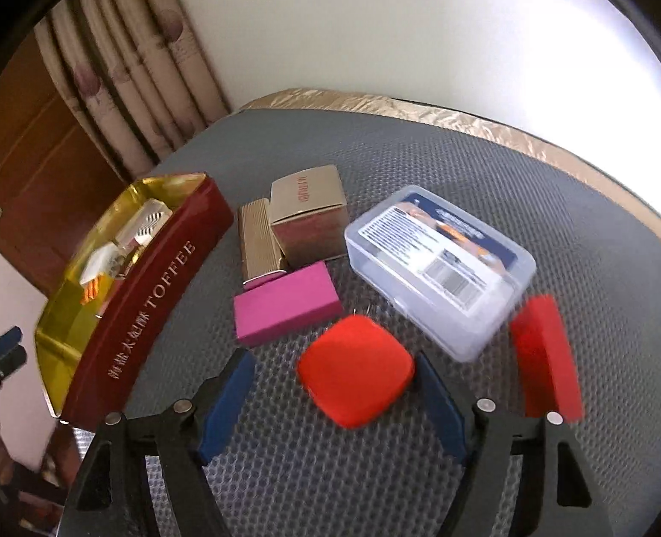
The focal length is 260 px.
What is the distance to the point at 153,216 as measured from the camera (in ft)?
0.769

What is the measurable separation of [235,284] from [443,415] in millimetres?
160

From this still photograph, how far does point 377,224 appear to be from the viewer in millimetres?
144

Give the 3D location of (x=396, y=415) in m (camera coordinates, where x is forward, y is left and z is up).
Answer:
(0.112, -0.032, -0.071)

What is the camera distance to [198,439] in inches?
2.26

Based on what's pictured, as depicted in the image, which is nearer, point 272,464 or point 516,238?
point 272,464

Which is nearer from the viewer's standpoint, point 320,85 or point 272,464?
point 272,464

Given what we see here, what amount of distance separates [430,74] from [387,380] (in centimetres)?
40.1

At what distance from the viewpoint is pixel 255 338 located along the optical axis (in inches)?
5.69

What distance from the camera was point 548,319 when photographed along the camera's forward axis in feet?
0.296

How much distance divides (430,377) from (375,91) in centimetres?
45.5

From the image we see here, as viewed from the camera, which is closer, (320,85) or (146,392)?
(146,392)

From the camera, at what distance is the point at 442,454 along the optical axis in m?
0.094

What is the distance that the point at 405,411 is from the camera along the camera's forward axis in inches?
4.38

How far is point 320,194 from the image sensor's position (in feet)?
0.520

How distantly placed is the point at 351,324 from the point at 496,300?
0.071 metres

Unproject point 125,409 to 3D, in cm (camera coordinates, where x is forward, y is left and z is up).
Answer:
(13.7, 16.3, -10.7)
